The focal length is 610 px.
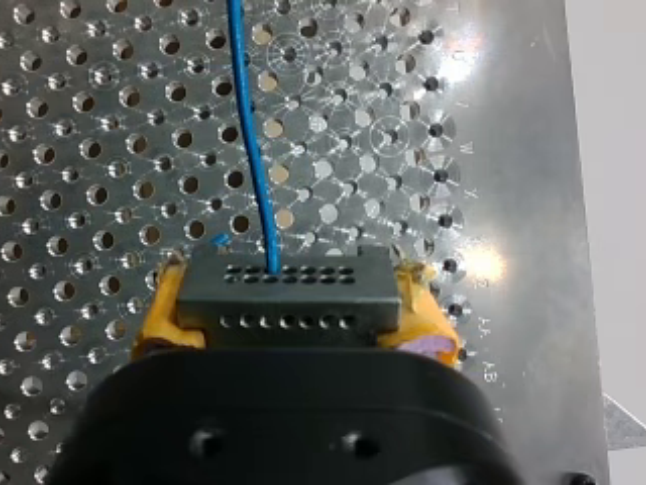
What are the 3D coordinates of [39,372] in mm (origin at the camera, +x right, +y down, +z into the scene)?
(-131, 60, 274)

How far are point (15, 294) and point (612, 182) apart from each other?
0.285 meters

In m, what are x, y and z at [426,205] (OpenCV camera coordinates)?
(0.048, -0.017, 0.285)

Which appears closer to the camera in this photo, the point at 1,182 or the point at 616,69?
the point at 1,182

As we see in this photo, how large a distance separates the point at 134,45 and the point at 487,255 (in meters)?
0.186

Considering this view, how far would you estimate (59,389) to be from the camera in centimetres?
27.5

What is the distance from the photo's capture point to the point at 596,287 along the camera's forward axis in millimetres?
300

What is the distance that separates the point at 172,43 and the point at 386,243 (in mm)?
133

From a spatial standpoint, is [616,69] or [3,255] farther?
[616,69]

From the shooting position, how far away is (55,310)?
0.896ft

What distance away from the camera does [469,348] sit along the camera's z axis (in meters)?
0.287

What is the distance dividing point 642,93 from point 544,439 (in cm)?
16.9

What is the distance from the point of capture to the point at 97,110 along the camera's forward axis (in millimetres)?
271

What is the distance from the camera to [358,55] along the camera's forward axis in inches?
10.92

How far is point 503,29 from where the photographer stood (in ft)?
0.932

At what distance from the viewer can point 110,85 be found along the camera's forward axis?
0.271 metres

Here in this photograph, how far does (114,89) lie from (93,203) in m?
0.052

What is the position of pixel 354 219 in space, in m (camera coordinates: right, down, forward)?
(0.014, -0.011, 0.282)

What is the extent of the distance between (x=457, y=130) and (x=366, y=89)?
45 millimetres

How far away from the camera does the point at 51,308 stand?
273 millimetres
